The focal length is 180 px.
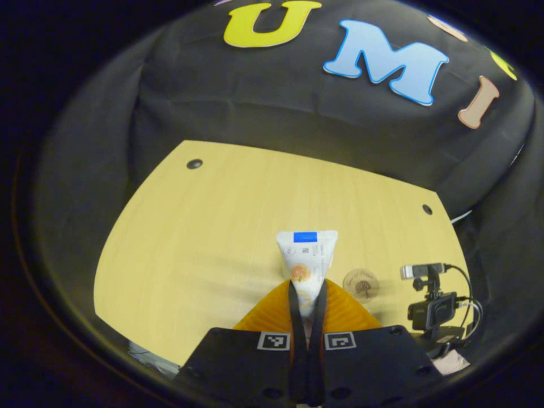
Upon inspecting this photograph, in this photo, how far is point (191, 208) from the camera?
1.527ft

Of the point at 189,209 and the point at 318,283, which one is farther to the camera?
the point at 189,209

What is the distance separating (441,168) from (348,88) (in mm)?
576

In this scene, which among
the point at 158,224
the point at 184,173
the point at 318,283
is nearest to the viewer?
the point at 318,283

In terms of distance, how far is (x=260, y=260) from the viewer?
1.253 ft

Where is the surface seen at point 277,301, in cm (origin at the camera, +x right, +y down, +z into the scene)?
(0.0, 7.4, 10.5)

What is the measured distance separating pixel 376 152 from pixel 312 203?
37.5 cm

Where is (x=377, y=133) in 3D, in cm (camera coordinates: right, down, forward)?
(37.1, -30.1, 52.8)

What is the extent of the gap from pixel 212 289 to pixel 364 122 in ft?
2.363

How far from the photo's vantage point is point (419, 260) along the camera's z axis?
1.260ft

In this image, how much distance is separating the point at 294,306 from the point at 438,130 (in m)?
0.786

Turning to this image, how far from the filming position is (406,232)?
0.454 meters

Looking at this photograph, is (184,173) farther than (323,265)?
Yes

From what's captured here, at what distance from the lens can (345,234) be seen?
445 millimetres

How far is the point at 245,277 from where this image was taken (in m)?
0.351

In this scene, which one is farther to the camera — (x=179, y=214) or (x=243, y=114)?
(x=243, y=114)

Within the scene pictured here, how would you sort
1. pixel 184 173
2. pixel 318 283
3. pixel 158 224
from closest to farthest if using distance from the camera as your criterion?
1. pixel 318 283
2. pixel 158 224
3. pixel 184 173

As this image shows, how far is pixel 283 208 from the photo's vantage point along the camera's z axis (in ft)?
1.603

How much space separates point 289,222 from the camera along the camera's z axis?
457 mm

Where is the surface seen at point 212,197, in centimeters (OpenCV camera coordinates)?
(-17.2, -2.1, 49.8)

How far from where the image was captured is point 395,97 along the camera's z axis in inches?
15.27

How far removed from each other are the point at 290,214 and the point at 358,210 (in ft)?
0.719

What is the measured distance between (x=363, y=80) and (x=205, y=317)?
843 millimetres
